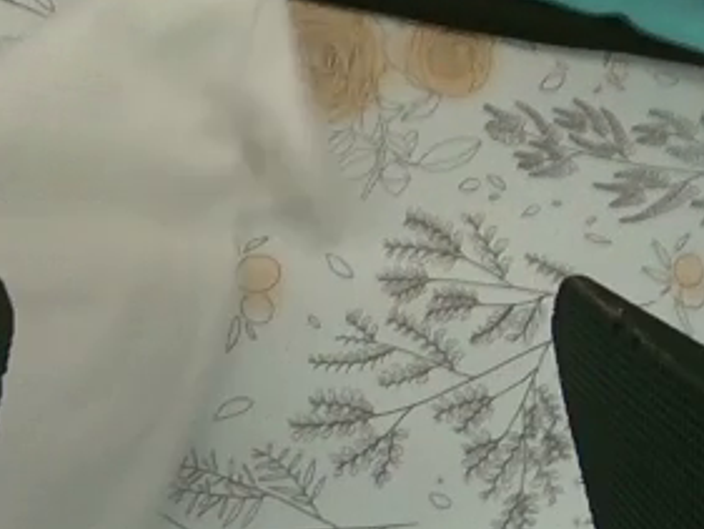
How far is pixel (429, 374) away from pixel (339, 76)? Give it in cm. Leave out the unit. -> 9.3
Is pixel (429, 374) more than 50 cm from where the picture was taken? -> no
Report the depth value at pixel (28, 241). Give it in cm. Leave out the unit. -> 26.7
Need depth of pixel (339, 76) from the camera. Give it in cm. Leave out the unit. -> 28.8
